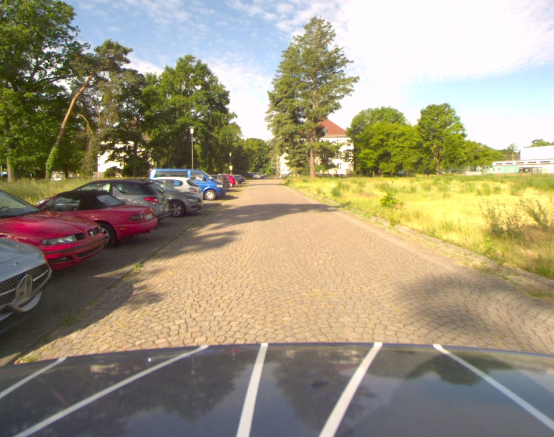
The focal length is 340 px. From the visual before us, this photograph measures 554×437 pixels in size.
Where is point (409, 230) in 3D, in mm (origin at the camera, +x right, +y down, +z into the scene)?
(3548, 297, 9297)

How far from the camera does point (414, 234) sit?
901 cm

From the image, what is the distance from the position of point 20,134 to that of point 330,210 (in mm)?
41796

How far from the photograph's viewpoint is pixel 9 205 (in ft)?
19.1

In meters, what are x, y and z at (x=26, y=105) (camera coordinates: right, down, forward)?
(-32.39, -14.52, 40.90)

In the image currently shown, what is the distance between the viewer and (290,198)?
21.2 metres

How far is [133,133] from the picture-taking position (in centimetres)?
5015

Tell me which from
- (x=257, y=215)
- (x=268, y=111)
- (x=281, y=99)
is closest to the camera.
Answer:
(x=257, y=215)

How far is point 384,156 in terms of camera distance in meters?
68.7

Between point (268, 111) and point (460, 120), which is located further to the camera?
point (268, 111)

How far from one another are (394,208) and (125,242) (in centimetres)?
876

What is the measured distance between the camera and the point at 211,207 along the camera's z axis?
17025 mm

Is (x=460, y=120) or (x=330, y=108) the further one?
(x=330, y=108)

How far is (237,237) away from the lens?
8.91 m

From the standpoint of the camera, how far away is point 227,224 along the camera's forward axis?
37.9 ft

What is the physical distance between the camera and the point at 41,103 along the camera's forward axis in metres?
39.4

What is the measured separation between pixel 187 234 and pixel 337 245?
4.53 meters

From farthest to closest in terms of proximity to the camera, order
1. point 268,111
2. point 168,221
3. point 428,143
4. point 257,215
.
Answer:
point 268,111, point 428,143, point 257,215, point 168,221

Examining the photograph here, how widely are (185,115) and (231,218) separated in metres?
71.2

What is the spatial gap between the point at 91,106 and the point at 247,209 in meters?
39.0

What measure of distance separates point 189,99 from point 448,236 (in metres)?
64.6

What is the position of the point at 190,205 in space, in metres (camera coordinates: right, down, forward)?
(-3.26, -0.48, 12.53)
